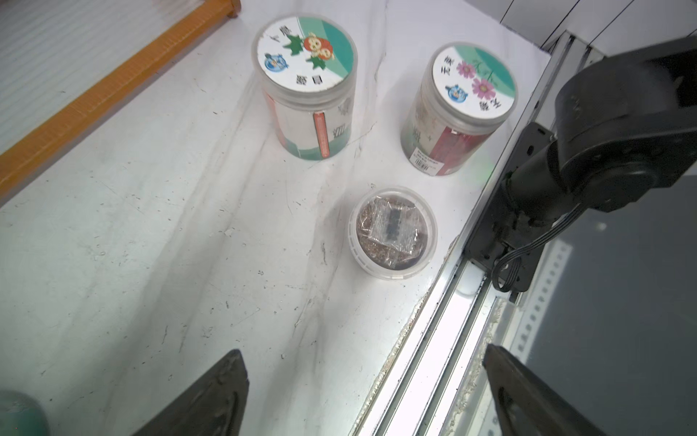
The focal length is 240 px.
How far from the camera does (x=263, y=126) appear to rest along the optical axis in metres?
0.26

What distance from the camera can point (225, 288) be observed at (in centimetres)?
21.0

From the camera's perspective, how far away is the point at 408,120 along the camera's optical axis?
25.4 centimetres

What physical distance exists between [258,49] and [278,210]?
0.401 ft

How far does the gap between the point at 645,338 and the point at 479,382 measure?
0.19m

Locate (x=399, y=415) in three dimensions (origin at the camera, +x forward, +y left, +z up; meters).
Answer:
(0.204, -0.032, -0.153)

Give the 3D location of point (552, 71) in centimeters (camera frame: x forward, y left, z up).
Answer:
(34.5, -26.9, 19.6)

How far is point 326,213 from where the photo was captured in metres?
0.24

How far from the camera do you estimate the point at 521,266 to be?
24.5 cm

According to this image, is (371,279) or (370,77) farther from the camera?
(370,77)

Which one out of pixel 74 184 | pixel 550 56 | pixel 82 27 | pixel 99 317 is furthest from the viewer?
pixel 550 56

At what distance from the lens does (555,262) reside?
26.3 cm

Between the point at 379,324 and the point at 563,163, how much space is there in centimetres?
17.9

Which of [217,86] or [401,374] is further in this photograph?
[217,86]

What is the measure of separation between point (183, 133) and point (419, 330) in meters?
0.29

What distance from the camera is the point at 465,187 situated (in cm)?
27.2

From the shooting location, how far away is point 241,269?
0.22m

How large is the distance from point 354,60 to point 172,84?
0.671ft

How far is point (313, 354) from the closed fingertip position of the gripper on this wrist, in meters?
0.13

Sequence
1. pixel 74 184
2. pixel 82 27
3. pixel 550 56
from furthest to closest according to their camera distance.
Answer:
pixel 550 56 → pixel 82 27 → pixel 74 184

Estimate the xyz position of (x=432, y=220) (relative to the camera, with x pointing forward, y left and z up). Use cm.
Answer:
(18.6, -5.5, -0.1)

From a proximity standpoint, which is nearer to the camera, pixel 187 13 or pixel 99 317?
pixel 99 317

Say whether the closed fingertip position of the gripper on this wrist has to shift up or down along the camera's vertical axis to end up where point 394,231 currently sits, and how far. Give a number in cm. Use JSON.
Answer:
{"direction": "up", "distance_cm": 4.2}

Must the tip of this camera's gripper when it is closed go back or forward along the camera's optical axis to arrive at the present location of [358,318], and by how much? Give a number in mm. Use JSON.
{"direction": "forward", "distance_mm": 124}

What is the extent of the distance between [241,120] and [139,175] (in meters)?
0.10

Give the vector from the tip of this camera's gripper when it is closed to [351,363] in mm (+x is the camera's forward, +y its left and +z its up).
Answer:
(113, 8, -64)

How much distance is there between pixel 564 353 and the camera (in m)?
0.24
